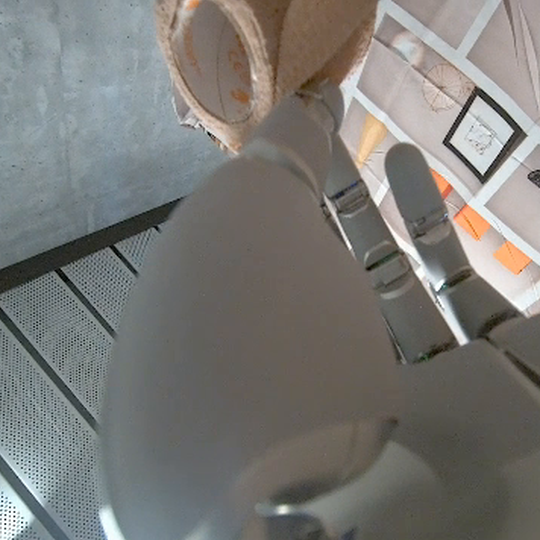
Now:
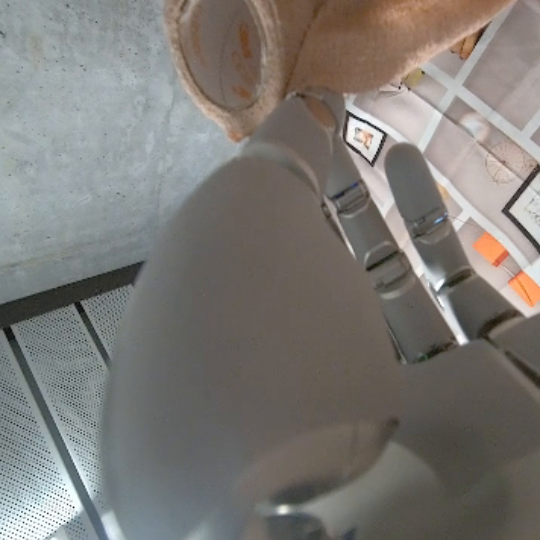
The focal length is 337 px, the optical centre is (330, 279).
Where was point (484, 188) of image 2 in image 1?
[423, 119]
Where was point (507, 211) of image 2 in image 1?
[447, 142]
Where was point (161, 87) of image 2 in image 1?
[42, 26]
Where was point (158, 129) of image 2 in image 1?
[49, 83]
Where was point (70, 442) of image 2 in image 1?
[6, 452]
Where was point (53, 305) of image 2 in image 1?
out of view
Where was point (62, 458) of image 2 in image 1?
[0, 471]
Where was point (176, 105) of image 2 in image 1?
[67, 51]
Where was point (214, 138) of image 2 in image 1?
[125, 91]
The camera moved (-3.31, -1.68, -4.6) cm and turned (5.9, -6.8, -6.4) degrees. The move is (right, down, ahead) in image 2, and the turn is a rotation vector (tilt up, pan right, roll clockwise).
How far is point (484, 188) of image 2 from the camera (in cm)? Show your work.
Same point in image 1: (423, 119)
Lens distortion: small, but non-square pixels can throw off triangulation
Estimated depth ≈ 65.5 cm
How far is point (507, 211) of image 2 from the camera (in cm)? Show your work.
Same point in image 1: (447, 142)
Lens distortion: small, but non-square pixels can throw off triangulation
Estimated depth ≈ 64.8 cm
